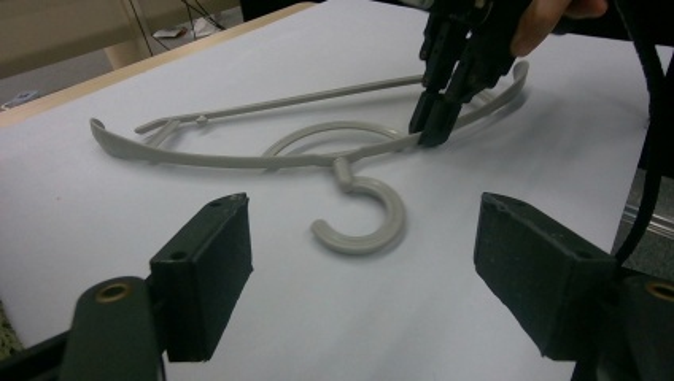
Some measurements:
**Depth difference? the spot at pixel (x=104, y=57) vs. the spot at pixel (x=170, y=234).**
by 166.5 centimeters

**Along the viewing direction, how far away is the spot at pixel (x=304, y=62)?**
Somewhere near 43.5 centimeters.

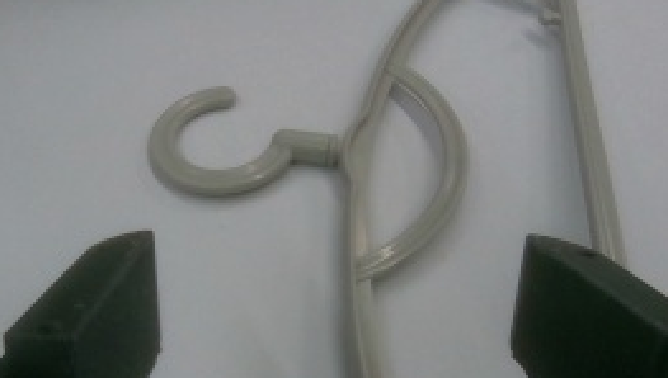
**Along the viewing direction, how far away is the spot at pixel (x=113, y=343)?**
Somewhere near 7.5 centimeters.

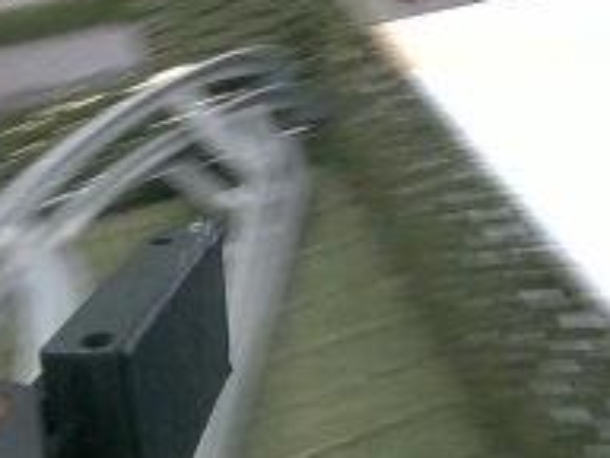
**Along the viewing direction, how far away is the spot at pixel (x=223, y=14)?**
Somewhere near 33.6 centimeters.

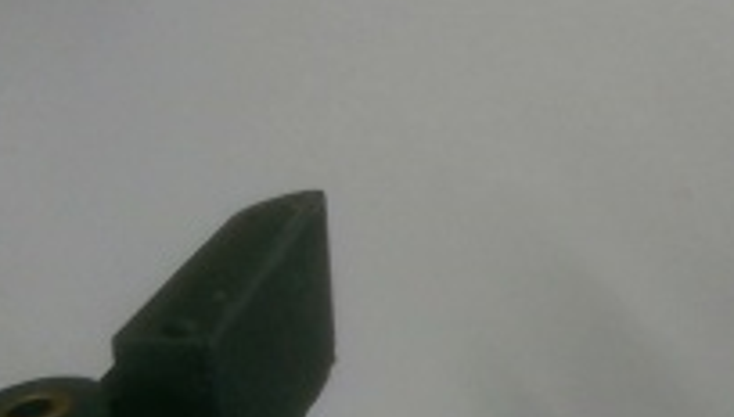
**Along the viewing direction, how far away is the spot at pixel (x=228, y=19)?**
Somewhere near 28.5 centimeters.

